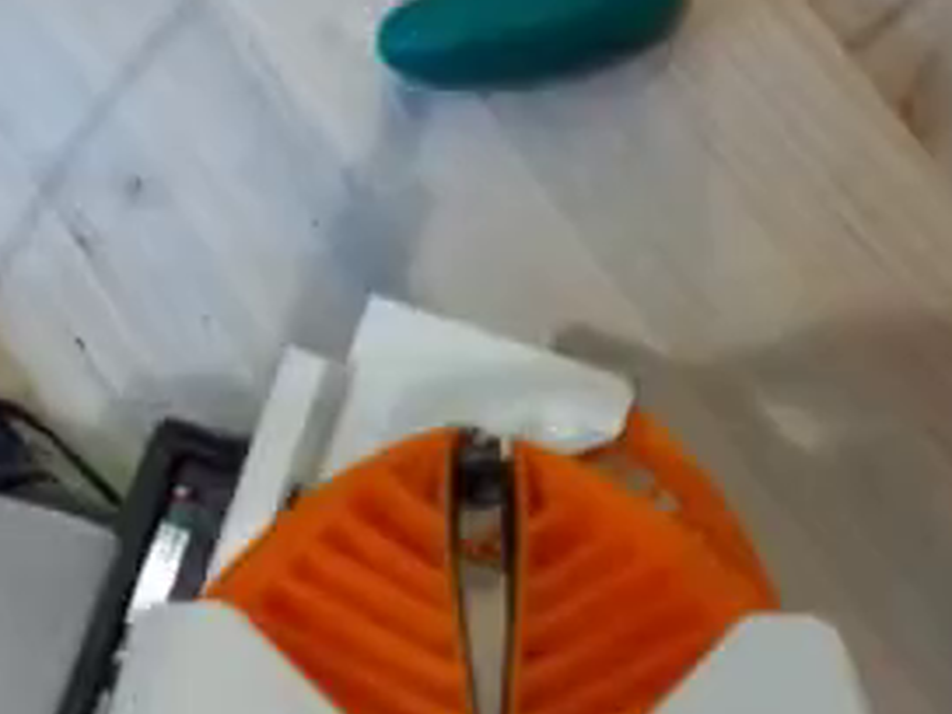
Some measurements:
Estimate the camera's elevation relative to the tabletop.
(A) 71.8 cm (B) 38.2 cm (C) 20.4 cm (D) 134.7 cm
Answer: (B) 38.2 cm
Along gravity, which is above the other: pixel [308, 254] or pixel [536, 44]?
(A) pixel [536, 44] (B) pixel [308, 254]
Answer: (A) pixel [536, 44]
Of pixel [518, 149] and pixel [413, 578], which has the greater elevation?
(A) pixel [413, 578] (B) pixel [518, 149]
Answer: (A) pixel [413, 578]
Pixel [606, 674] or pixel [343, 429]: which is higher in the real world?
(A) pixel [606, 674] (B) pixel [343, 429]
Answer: (A) pixel [606, 674]
